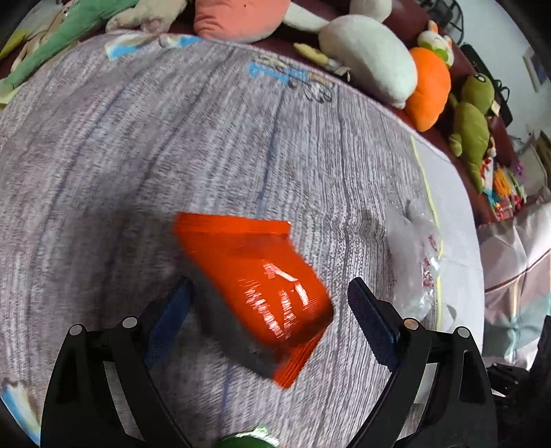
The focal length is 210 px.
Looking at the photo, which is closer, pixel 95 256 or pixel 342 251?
pixel 95 256

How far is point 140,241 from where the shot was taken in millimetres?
112

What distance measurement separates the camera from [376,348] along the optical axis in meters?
0.073

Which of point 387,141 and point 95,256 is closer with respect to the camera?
point 95,256

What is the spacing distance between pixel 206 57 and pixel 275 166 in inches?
7.14

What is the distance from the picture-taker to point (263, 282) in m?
0.091

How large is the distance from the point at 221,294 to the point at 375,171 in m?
0.211

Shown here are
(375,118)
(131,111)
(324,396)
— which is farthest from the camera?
(375,118)

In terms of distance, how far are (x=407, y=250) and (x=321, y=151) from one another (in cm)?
12.2

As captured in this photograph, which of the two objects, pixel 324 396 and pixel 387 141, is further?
pixel 387 141

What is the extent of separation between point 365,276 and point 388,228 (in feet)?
0.205

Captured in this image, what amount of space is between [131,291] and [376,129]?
0.327 metres

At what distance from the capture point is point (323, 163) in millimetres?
189

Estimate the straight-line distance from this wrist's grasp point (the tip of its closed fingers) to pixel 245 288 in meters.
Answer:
0.045

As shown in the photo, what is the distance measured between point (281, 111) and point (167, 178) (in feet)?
0.447

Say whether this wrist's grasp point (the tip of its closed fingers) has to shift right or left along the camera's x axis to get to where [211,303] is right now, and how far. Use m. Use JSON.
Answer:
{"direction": "left", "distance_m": 0.028}

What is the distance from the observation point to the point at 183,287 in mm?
96

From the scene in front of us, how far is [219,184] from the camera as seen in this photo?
0.476 feet

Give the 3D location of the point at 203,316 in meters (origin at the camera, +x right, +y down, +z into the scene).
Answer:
(-0.039, 0.054, 0.112)

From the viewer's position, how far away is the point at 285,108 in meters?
0.202

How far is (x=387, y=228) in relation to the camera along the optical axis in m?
0.188

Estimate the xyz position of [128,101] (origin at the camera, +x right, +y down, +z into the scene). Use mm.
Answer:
(-135, -118, 143)

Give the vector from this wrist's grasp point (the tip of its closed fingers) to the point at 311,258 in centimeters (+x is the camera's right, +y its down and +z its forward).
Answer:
(3.0, -1.0, 1.9)

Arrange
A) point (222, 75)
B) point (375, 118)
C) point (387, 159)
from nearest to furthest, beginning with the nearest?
point (222, 75), point (387, 159), point (375, 118)

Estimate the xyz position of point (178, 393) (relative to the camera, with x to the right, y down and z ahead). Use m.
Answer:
(-0.055, 0.101, 0.087)

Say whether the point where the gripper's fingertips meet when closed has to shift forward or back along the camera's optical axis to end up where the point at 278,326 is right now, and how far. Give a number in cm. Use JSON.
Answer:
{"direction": "back", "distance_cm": 4.3}

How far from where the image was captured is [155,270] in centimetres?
11.0
